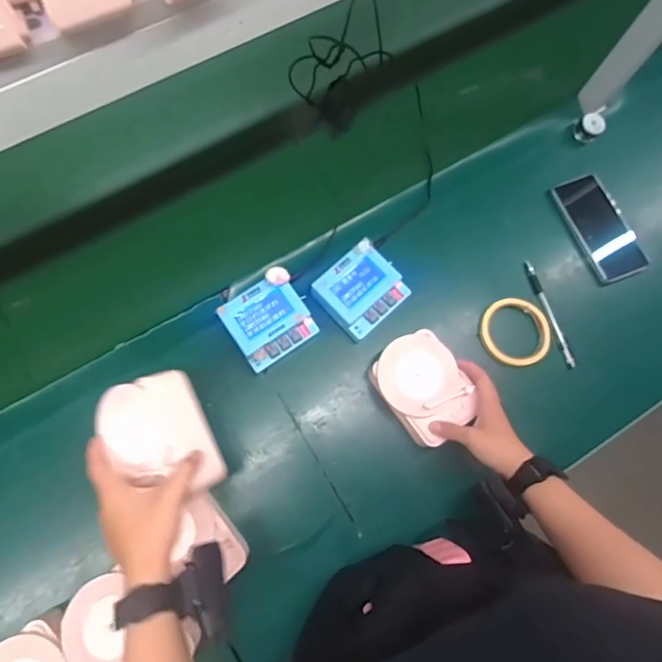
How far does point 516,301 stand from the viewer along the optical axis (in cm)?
69.6

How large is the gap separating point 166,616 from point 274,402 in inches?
11.30

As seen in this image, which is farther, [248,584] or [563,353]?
[563,353]

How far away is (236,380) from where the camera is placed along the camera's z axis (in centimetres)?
65.6

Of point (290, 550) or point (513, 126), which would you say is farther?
point (513, 126)

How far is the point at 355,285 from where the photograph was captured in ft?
2.135

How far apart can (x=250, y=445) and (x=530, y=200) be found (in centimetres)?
53.5

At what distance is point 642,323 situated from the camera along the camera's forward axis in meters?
0.732

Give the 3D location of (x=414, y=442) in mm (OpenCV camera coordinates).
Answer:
(106, 142, 640)

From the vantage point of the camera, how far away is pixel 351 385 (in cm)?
66.6

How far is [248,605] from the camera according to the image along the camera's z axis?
588 mm

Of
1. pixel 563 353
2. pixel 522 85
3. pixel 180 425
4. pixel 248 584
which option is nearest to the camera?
pixel 180 425

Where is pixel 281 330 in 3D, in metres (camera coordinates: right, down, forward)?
(-0.065, -0.002, 0.627)

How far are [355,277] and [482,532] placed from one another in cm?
33.1

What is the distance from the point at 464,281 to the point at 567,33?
442mm

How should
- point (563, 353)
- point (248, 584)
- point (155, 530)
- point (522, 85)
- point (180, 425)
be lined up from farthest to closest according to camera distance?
point (522, 85), point (563, 353), point (248, 584), point (180, 425), point (155, 530)

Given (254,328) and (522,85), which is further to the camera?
(522,85)

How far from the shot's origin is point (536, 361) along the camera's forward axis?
688mm

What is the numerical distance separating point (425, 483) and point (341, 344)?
21.4cm

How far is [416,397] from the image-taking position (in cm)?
61.4

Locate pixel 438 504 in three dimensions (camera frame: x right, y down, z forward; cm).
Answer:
(13.0, 21.1, 61.8)

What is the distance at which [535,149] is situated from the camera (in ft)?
2.386

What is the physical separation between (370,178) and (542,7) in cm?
39.9
